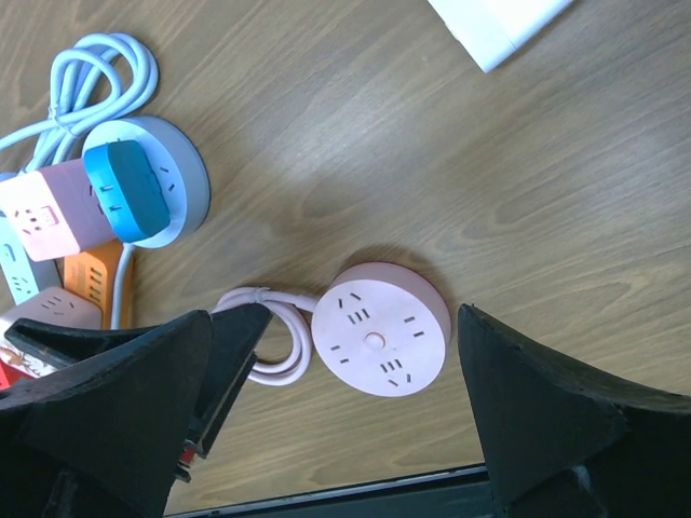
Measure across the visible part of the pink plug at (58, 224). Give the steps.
Real span ≈ 5.8 cm
Endpoints: (35, 170), (72, 254)
Apparent span = √((72 − 35)² + (254 − 170)²) = 92 px
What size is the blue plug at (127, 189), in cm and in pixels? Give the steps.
Real span ≈ 6.3 cm
Endpoints: (106, 143), (149, 236)
Apparent span = √((149 − 106)² + (236 − 143)²) = 102 px
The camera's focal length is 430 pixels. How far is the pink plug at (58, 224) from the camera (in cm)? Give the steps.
Depth = focal length × real span / apparent span = 430 × 5.8 / 92 = 27.1 cm
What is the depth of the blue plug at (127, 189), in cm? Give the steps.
Depth = focal length × real span / apparent span = 430 × 6.3 / 102 = 26.6 cm
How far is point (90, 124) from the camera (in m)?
0.326
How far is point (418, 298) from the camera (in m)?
0.284
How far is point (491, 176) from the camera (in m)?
0.263
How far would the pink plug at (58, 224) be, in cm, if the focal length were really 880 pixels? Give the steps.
Depth = focal length × real span / apparent span = 880 × 5.8 / 92 = 55.5 cm
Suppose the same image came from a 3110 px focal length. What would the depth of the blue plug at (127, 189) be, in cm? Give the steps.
Depth = focal length × real span / apparent span = 3110 × 6.3 / 102 = 192.1 cm
